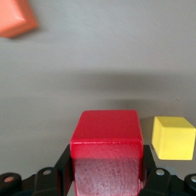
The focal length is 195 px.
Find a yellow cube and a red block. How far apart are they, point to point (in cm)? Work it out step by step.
Yellow cube: pixel (174, 138), depth ~ 26.4 cm
Red block: pixel (105, 141), depth ~ 13.0 cm
Difference in the image plane ~ 9.2 cm
Depth difference = 26.4 - 13.0 = 13.4 cm
Straight-line distance = sqrt(difference in the image plane**2 + depth difference**2) = sqrt(9.2**2 + 13.4**2) = 16.3 cm
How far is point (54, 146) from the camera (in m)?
0.313
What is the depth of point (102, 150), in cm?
13.1
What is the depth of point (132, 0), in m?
0.280
